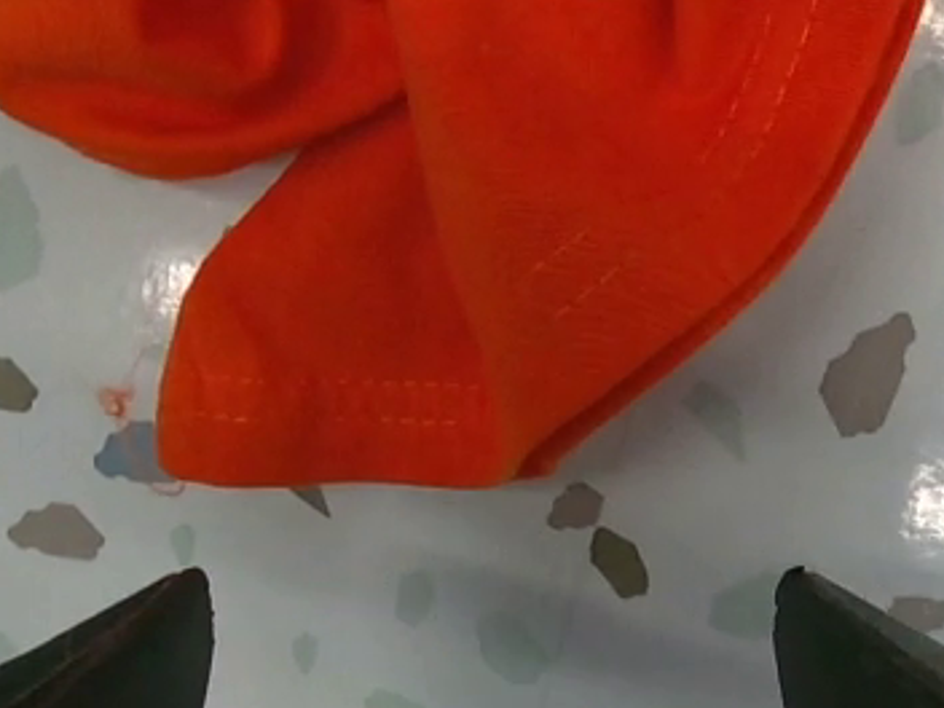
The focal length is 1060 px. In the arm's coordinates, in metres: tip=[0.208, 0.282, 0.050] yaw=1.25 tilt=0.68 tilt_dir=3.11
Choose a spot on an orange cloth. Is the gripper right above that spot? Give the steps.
Orange cloth: pixel (572, 57)
Spot straight below the gripper: (543, 527)
Error right in the picture ~ 0.010 m
Error up in the picture ~ 0.073 m
Picture right, in the arm's axes = (cos(yaw), sin(yaw)) = (cos(1.25), sin(1.25)) = (0.315, 0.949)
Picture up, in the arm's axes = (-sin(yaw), cos(yaw)) = (-0.949, 0.315)
Move = error right * picture right + error up * picture up = 0.010 * (0.315, 0.949) + 0.073 * (-0.949, 0.315) = (-0.066, 0.032) m
Goal = tip + move = (0.208, 0.282) + (-0.066, 0.032) = (0.142, 0.314) m
Distance to move = sqrt((-0.066)**2 + 0.032**2) = 0.073 m
Lined up (within 0.02 m)? 0.073 >= 0.02, so no
